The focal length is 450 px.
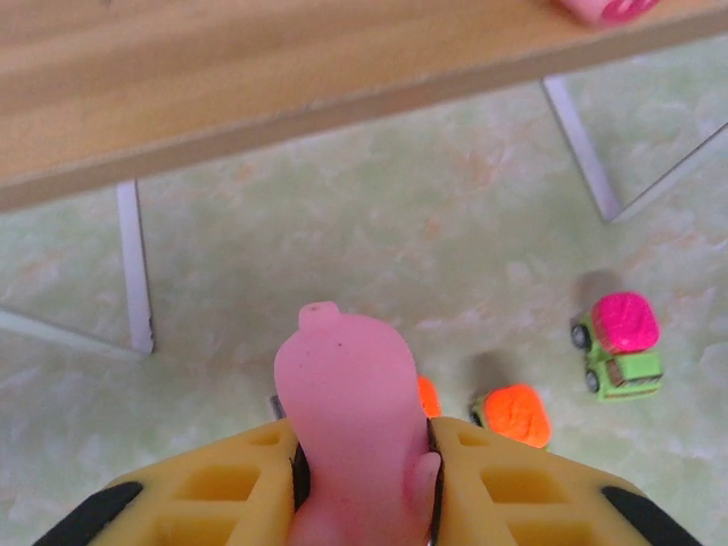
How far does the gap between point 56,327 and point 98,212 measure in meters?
0.124

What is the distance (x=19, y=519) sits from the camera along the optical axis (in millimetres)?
227

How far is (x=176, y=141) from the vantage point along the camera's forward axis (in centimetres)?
10.2

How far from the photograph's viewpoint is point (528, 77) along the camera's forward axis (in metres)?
0.113

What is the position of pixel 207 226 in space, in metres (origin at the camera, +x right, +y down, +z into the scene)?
(-0.095, -0.028, 0.271)

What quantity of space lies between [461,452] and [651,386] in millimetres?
193

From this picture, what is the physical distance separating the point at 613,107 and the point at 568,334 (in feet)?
0.508

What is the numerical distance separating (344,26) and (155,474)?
103mm

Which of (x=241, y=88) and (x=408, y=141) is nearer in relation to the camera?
(x=241, y=88)

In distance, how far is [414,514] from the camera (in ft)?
0.246

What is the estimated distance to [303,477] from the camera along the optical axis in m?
0.077

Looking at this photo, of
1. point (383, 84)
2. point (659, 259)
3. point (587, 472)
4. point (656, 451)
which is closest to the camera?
point (587, 472)

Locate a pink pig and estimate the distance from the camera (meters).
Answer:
(347, 410), 0.074 meters

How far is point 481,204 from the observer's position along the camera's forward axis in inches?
10.60

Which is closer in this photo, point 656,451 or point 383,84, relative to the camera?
point 383,84

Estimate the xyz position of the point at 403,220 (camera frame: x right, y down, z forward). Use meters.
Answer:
(0.023, -0.031, 0.268)

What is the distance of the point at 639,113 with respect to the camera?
0.284 meters

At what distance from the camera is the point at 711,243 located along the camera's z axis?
25.7 centimetres
